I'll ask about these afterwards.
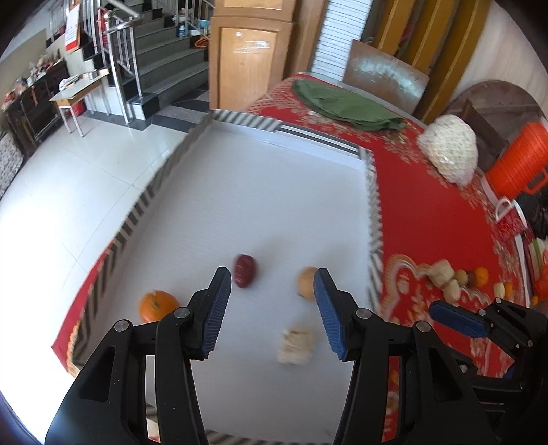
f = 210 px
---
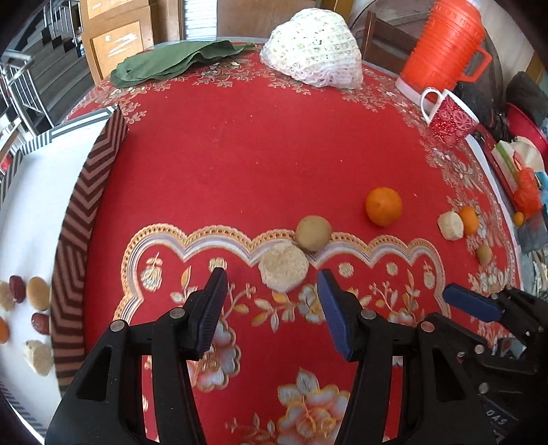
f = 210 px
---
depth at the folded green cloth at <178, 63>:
0.231 metres.
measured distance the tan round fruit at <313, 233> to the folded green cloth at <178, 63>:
0.320 metres.
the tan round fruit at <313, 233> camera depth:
0.131 metres.
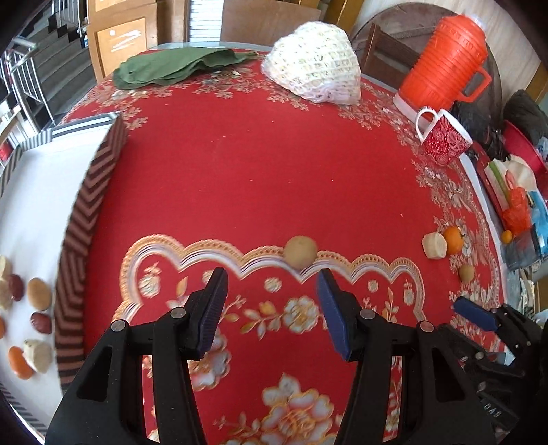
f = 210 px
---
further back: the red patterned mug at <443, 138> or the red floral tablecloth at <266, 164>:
The red patterned mug.
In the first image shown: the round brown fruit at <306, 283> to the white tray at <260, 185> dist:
0.121 metres.
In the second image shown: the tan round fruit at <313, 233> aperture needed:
0.023 metres.
